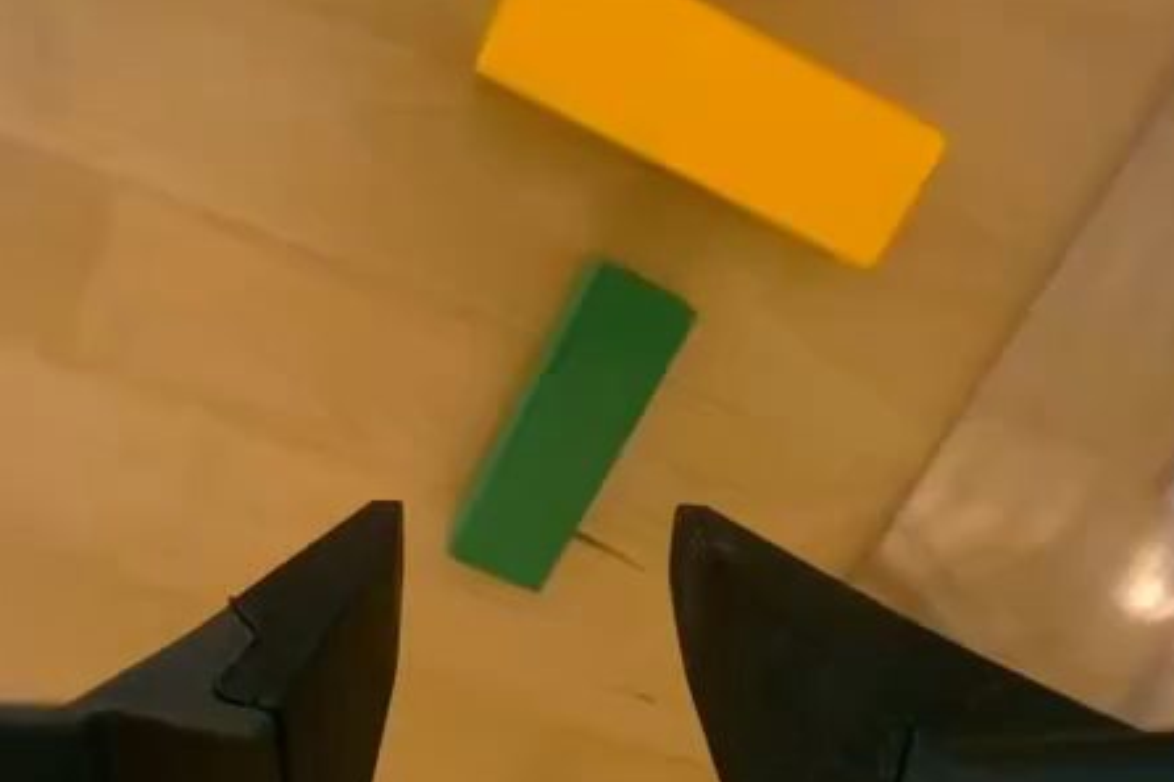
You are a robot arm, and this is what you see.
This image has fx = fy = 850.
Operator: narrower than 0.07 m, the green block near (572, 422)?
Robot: Yes
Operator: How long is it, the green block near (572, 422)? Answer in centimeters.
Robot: 8.1
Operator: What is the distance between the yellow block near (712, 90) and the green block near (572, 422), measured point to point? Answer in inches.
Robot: 3.1
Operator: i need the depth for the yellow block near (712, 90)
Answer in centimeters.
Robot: 18.1
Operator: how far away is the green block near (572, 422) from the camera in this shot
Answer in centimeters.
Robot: 20.3
